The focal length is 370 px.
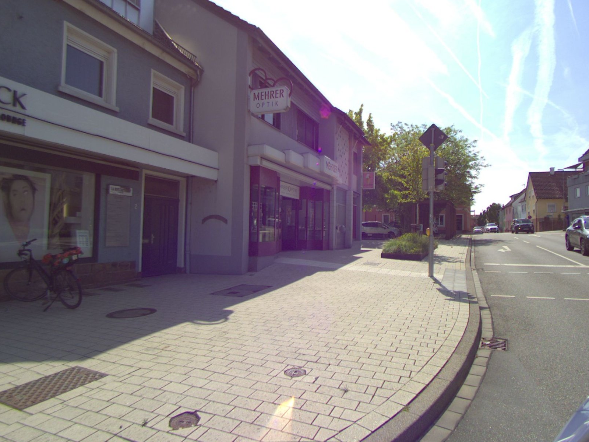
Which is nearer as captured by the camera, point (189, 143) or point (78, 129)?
point (78, 129)

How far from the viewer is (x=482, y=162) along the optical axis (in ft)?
110

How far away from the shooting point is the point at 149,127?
983 centimetres

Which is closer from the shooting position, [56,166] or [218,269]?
[56,166]

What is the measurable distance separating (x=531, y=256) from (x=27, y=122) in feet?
56.5

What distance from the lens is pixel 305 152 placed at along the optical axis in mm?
12173

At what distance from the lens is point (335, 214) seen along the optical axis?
52.5 ft

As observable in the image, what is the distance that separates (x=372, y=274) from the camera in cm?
988

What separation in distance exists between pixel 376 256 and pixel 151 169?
8307 millimetres

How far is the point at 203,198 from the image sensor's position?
1104cm

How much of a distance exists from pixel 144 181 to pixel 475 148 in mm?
28313

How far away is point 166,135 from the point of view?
895 centimetres

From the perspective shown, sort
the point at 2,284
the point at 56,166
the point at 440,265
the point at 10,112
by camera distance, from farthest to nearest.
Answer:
the point at 440,265 > the point at 56,166 > the point at 2,284 > the point at 10,112

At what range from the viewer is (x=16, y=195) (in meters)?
7.57

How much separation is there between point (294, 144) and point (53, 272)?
9.01m

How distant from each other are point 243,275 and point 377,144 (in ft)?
57.0

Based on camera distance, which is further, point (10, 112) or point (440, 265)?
point (440, 265)

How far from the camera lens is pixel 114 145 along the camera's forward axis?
7.72 meters

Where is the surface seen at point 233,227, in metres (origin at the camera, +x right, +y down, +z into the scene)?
(-1.74, 0.18, 10.52)

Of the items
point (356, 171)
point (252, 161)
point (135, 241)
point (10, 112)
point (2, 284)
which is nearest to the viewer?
point (10, 112)

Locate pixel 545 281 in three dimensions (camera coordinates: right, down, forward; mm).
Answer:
(6374, 1471, 9114)

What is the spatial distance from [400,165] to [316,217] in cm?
1634

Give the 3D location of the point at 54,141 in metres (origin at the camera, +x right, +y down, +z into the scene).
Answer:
(-4.26, -1.36, 6.63)
